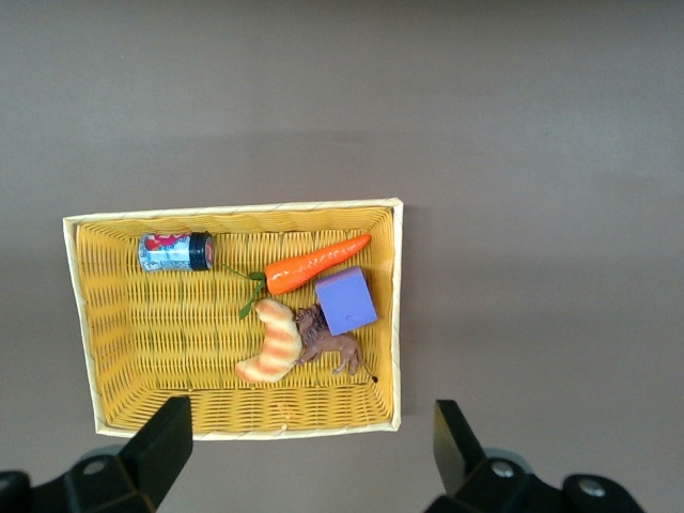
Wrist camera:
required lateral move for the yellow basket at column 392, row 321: right
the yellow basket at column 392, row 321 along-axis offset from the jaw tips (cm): 33
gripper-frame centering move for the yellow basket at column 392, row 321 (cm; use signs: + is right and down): 7, 5
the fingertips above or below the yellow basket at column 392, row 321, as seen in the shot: below
